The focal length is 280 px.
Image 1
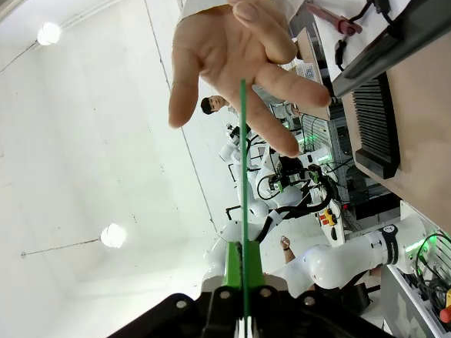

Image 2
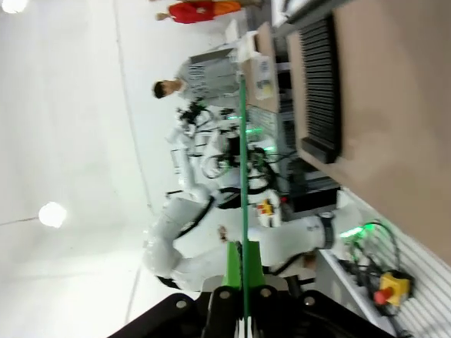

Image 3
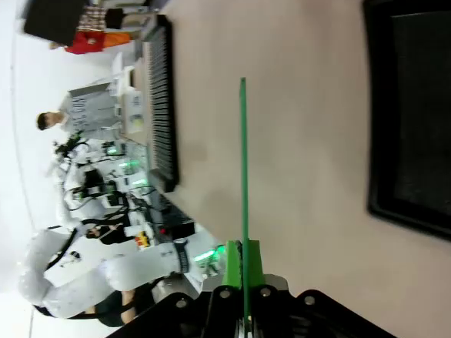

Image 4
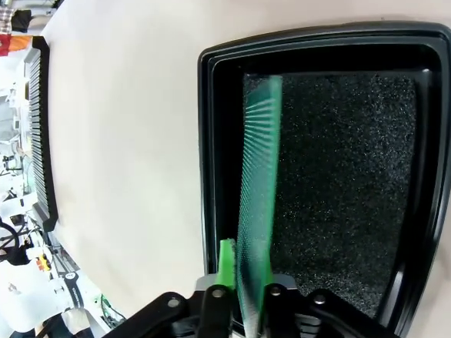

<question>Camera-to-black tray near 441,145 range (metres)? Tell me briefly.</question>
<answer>About 0.08 m from the camera.</answer>
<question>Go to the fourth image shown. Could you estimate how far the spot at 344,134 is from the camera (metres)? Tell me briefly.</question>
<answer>About 0.13 m.</answer>
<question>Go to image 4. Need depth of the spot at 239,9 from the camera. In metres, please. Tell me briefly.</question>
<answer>It's roughly 0.16 m from the lens.</answer>
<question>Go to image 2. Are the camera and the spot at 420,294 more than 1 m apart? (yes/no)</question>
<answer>no</answer>
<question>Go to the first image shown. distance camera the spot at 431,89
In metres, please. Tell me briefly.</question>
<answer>That's 0.35 m.</answer>
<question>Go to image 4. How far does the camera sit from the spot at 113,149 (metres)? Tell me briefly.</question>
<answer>0.32 m from the camera.</answer>
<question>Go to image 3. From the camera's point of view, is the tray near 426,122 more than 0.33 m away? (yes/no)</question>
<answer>no</answer>
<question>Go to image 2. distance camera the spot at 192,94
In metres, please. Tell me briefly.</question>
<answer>About 2.78 m.</answer>
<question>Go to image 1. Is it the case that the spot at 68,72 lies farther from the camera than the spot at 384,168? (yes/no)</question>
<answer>yes</answer>
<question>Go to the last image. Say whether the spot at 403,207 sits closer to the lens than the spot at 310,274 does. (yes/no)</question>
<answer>yes</answer>
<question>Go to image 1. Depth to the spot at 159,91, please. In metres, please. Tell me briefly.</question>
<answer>4.63 m from the camera.</answer>
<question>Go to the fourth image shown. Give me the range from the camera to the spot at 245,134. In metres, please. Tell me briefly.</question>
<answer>Maybe 0.17 m.</answer>
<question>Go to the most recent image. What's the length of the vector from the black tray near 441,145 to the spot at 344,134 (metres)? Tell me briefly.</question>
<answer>Around 0.05 m, point to point.</answer>
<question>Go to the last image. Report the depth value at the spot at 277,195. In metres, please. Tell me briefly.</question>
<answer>0.16 m.</answer>
